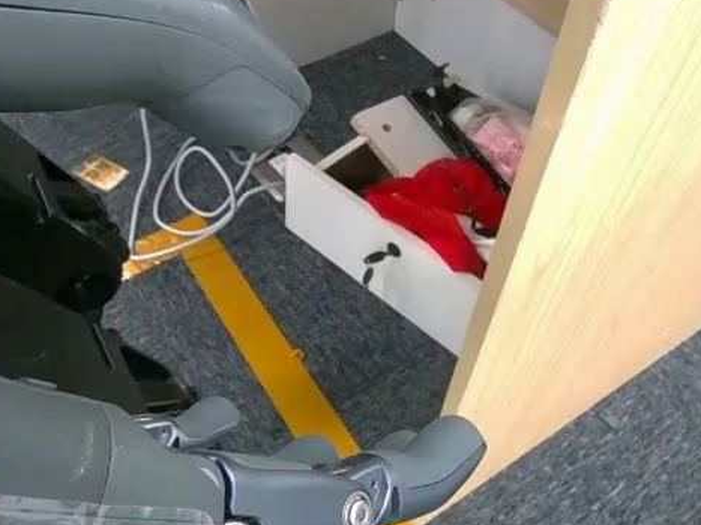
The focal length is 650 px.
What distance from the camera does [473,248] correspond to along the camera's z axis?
725mm

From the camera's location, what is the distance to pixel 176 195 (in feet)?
2.94

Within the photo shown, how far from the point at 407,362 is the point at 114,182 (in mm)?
484

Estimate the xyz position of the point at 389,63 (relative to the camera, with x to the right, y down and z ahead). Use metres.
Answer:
(0.063, -0.330, 1.085)

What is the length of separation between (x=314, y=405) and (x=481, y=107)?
1.508ft

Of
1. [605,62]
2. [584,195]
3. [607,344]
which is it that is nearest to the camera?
[605,62]

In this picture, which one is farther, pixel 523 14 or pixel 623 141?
pixel 523 14

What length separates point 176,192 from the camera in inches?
35.35

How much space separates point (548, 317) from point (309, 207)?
1.474 ft

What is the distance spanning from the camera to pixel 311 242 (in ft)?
2.81

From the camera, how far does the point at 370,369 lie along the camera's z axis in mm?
762

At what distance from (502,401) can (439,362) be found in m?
0.29

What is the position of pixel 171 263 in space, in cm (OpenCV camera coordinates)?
(-23.4, 0.1, 83.2)

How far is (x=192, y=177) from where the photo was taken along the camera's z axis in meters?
0.92

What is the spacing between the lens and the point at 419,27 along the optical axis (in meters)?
1.08

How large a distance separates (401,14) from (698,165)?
0.82 metres

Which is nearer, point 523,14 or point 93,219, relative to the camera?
point 93,219

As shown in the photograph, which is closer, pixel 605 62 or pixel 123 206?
pixel 605 62

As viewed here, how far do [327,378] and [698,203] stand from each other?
44.6 cm

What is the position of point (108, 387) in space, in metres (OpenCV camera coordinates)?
(-0.110, 0.057, 0.286)

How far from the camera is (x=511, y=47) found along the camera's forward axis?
94.6 centimetres

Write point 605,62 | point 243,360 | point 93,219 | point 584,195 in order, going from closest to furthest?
point 605,62, point 584,195, point 93,219, point 243,360

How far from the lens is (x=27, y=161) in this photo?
0.37 m
